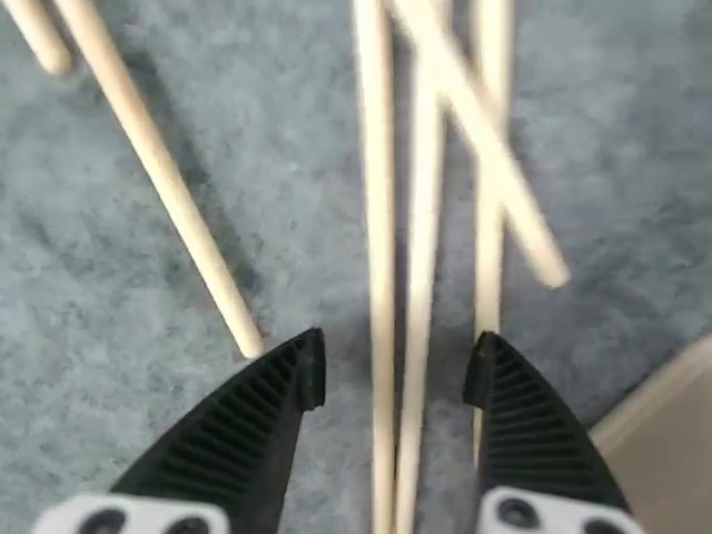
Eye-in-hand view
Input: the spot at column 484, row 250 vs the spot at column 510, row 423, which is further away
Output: spot at column 484, row 250
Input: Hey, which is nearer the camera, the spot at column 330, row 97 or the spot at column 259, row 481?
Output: spot at column 259, row 481
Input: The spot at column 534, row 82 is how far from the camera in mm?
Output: 110
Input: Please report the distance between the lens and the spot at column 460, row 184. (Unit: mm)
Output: 117
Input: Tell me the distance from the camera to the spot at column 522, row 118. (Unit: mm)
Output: 113
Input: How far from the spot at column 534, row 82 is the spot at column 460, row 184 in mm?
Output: 27
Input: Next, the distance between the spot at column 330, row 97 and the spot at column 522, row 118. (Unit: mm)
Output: 43
